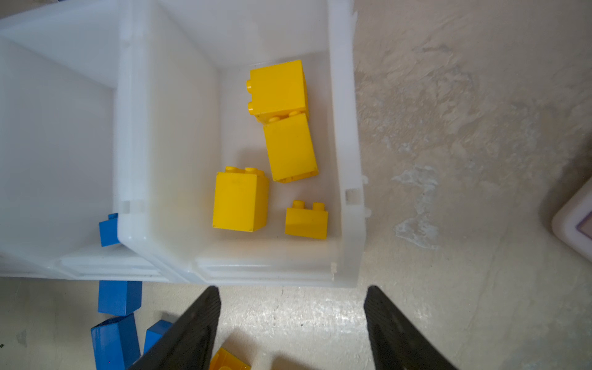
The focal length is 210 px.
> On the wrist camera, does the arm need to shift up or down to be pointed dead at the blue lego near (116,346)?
down
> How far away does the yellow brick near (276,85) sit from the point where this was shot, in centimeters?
14.8
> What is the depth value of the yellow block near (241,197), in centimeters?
14.8
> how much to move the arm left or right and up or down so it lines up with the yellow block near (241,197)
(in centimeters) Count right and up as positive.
(-3.5, +1.2)
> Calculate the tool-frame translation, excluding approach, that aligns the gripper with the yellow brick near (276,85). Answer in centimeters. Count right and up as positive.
(-1.0, +7.8)
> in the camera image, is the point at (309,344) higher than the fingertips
No
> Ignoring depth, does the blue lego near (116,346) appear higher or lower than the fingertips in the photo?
Lower
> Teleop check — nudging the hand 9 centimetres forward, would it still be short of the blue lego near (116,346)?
No
